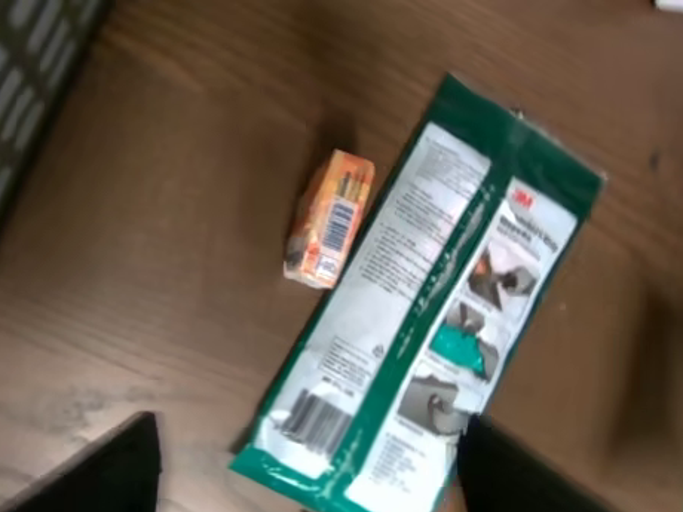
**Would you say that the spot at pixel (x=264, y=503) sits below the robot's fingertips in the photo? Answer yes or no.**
Yes.

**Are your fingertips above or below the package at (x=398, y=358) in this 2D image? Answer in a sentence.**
The fingertips appear below the package at (x=398, y=358) in the 2D image.

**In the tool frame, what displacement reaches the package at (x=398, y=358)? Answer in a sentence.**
Move 6.2 centimetres to the right, 11.9 centimetres down and 18.4 centimetres forward.

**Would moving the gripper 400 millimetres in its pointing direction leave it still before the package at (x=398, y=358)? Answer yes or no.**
No

